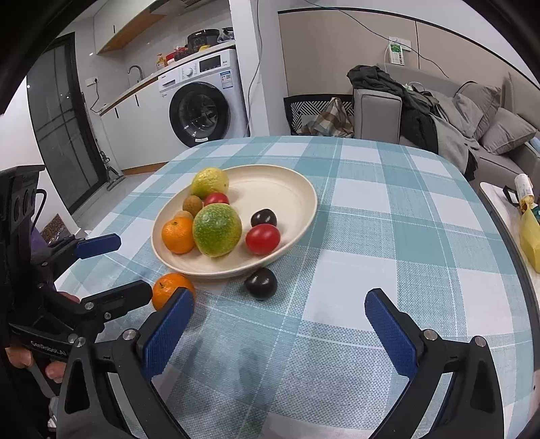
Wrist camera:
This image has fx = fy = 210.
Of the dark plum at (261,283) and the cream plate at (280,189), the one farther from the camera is the cream plate.
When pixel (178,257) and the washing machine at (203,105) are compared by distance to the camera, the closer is pixel (178,257).
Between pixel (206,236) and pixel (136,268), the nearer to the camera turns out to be pixel (206,236).
